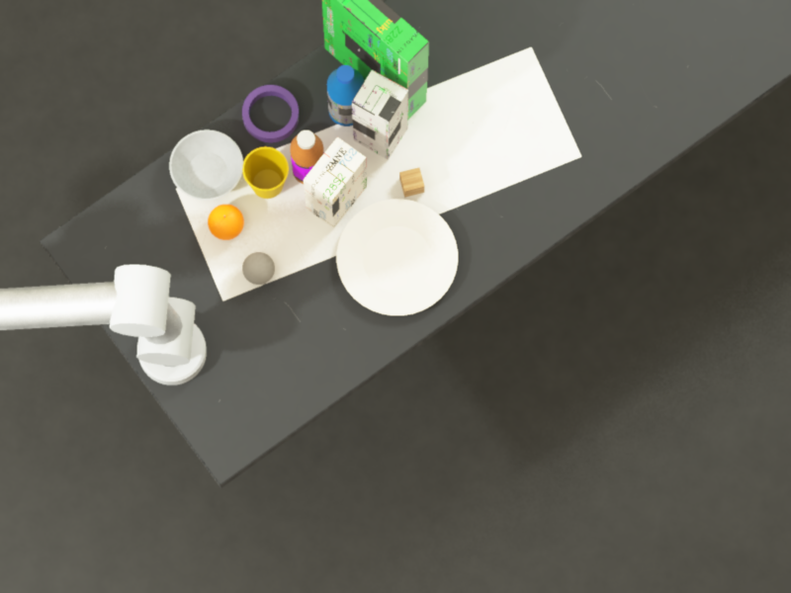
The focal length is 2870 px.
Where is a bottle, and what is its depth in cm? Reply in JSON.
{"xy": [343, 94], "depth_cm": 491.2}
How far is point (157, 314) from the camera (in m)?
4.584
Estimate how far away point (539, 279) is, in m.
5.658
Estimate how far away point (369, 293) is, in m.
4.964
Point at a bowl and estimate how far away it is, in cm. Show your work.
Location: (206, 165)
Opposite edges: (169, 165), (241, 165)
Apparent size = 241 - 169 = 72 px
Physical size ≈ 12.6 cm
Distance = focal length · physical size / apparent size = 2870 · 12.6 / 72 = 502.2 cm
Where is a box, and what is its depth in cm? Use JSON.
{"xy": [335, 182], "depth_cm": 484.8}
